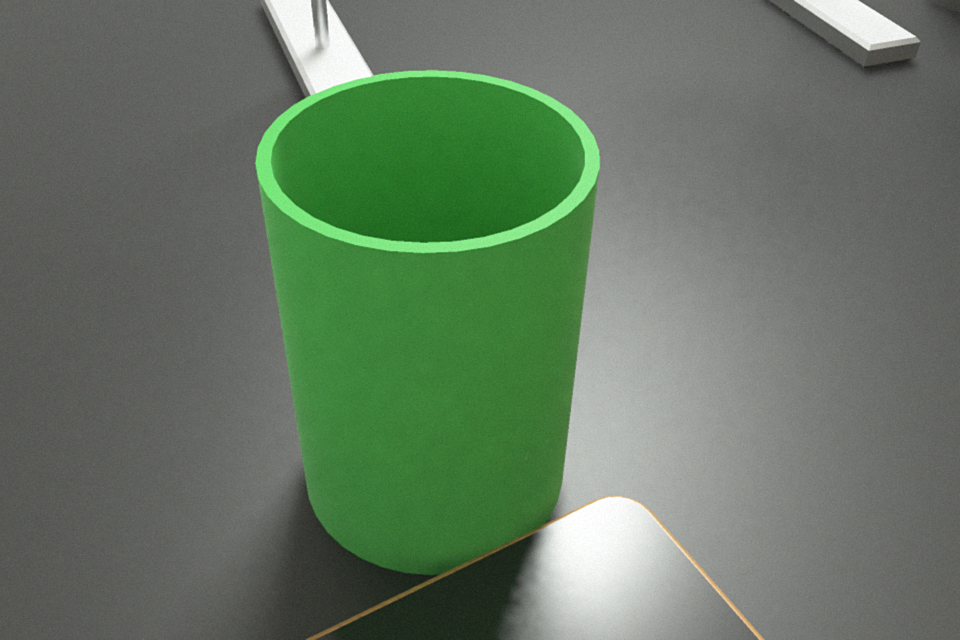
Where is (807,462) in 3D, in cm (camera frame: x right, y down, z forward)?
(9.3, 4.0, 27.1)

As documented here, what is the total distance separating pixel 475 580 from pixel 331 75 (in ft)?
0.850

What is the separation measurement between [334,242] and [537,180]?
0.230 feet

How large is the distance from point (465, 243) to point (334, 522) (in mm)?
100

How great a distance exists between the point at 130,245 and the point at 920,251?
0.285m

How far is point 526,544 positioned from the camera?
23.8 cm

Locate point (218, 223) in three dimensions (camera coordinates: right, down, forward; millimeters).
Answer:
(-96, -36, 352)

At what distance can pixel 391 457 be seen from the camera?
0.213 metres

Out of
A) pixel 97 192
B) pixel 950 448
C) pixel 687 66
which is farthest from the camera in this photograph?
pixel 687 66

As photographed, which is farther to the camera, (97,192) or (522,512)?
(97,192)

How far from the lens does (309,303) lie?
19.3 cm

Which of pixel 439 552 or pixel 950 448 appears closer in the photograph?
pixel 439 552

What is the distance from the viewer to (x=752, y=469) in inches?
10.58

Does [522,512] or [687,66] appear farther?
[687,66]

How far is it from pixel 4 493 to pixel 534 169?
166 millimetres

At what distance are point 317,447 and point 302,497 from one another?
37 millimetres

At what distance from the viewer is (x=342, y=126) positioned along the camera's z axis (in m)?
0.225

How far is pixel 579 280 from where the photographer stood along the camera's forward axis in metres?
0.205

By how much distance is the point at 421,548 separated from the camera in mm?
234

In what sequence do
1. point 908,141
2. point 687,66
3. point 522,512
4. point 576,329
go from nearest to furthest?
1. point 576,329
2. point 522,512
3. point 908,141
4. point 687,66

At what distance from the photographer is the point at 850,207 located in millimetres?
368

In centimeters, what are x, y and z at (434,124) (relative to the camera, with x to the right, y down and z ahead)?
(-1.1, -4.8, 23.4)

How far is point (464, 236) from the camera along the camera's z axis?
255mm
